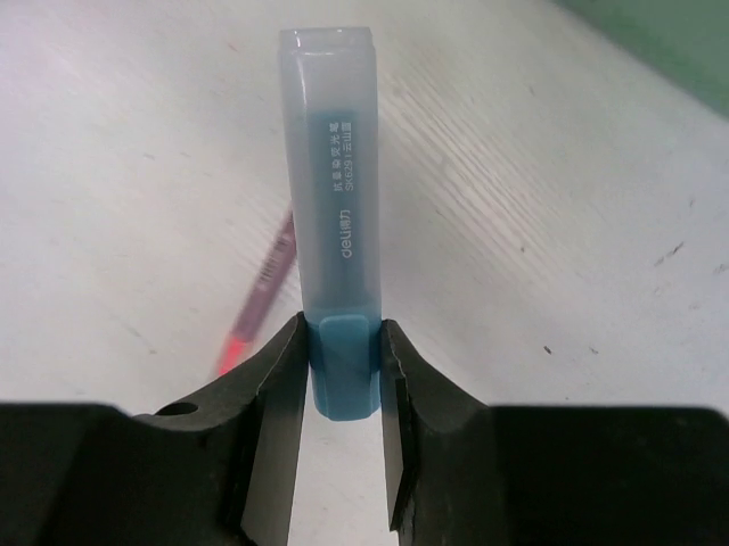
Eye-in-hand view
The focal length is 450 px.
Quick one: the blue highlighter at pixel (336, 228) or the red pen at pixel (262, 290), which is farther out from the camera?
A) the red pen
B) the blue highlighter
A
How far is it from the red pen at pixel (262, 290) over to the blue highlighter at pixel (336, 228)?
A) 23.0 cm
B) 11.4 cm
B
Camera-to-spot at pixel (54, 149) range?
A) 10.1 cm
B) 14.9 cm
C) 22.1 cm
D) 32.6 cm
C
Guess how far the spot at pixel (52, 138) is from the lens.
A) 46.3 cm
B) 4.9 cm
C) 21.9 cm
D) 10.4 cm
C
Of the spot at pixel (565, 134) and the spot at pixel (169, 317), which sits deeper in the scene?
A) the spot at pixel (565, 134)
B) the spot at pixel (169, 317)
B
